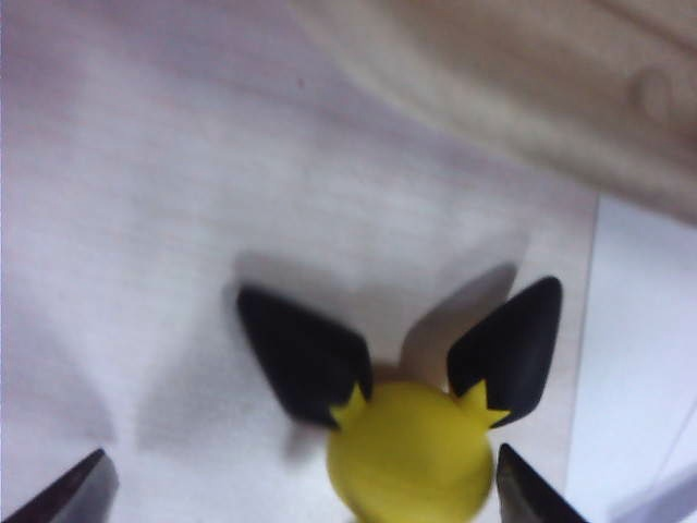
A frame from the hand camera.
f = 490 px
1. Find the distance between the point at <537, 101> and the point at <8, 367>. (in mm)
116 mm
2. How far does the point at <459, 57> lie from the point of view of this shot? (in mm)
91 mm
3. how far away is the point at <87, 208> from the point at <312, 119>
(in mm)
44 mm
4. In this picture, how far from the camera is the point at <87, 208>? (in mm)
91 mm
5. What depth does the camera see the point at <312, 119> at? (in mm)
91 mm
